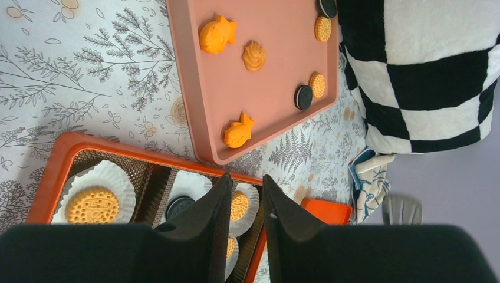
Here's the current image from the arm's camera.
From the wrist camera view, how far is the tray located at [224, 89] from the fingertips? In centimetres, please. 22.4 cm
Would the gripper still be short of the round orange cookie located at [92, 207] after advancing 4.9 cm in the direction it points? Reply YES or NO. NO
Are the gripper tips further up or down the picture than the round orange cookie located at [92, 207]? Up
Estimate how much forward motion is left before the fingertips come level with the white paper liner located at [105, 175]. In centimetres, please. 6.7 cm
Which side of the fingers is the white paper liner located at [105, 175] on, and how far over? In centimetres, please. Left by 15.6 cm
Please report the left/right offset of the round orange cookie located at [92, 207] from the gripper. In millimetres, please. Left by 164 mm
